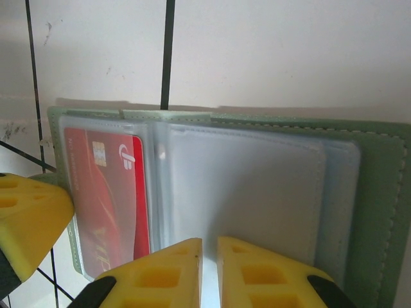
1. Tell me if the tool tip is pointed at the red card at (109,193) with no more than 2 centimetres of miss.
no
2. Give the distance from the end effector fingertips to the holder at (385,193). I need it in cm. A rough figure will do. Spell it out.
six centimetres
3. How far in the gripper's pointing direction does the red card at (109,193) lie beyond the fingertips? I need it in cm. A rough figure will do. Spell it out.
three centimetres
